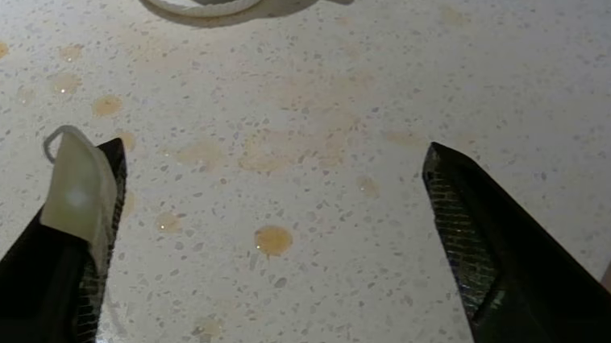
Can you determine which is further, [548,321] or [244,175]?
[244,175]

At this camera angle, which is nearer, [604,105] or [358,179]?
[358,179]

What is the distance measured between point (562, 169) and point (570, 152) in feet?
0.042

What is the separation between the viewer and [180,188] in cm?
24.2

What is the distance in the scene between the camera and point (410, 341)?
216 millimetres

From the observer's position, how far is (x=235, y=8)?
0.307 m

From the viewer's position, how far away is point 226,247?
22.8 centimetres

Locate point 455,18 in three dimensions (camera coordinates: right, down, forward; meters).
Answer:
(0.088, -0.092, 0.333)

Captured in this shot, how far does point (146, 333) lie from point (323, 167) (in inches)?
4.47

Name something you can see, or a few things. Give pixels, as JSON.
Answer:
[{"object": "tea bag", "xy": [81, 188]}]

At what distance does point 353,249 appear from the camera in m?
0.236

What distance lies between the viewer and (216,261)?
8.79 inches

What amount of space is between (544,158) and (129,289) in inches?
8.30

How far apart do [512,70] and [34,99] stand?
26.2 centimetres

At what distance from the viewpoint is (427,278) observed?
233mm

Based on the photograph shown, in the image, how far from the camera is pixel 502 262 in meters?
0.092

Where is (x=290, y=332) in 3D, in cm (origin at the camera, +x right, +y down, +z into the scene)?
(-0.6, 6.5, 21.0)

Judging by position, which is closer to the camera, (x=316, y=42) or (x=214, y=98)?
(x=214, y=98)
